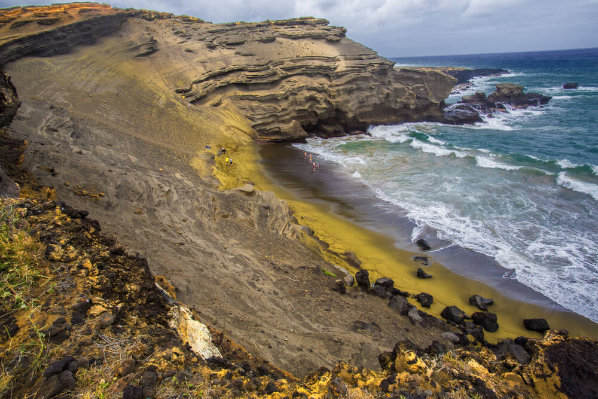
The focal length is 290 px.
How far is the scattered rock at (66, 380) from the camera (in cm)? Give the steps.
Edge pixels: (67, 370), (67, 389)
Physical size: about 17.6 cm
Size in the image = 389 - 370 = 19 px
Depth = focal length * physical size / size in the image = 290 * 17.6 / 19 = 268.6 cm
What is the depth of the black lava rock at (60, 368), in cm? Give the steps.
Edge pixels: (43, 376), (73, 357)
Physical size: about 33.6 cm
Size in the image = sqrt((73 - 43)^2 + (376 - 357)^2) = 36 px
Depth = focal length * physical size / size in the image = 290 * 33.6 / 36 = 270.7 cm
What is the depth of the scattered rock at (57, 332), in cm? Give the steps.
Edge pixels: (67, 322), (50, 340)
Physical size: about 26.3 cm
Size in the image = sqrt((67 - 50)^2 + (340 - 322)^2) = 25 px
Depth = focal length * physical size / size in the image = 290 * 26.3 / 25 = 305.1 cm
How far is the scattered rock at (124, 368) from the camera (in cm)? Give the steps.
Edge pixels: (115, 372), (135, 362)
Physical size: about 24.1 cm
Size in the image = sqrt((135 - 115)^2 + (372 - 362)^2) = 22 px
Depth = focal length * physical size / size in the image = 290 * 24.1 / 22 = 317.7 cm
